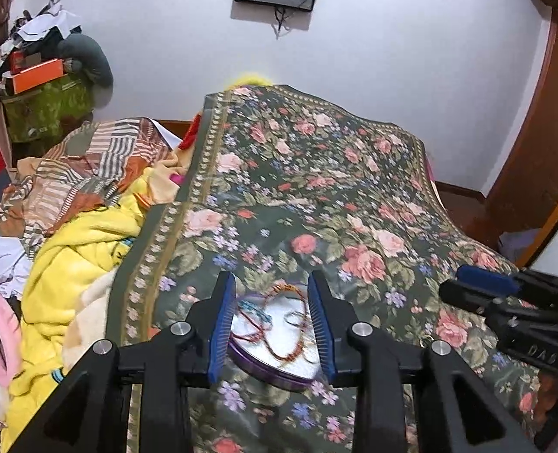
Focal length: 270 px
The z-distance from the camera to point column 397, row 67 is 125.2 centimetres.
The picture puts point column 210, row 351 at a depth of 7.4 centimetres.
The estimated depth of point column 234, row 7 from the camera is 100.1 centimetres.
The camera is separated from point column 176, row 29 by 103.9 centimetres.
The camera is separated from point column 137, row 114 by 134.5 centimetres.
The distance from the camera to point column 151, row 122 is 81.6 centimetres.
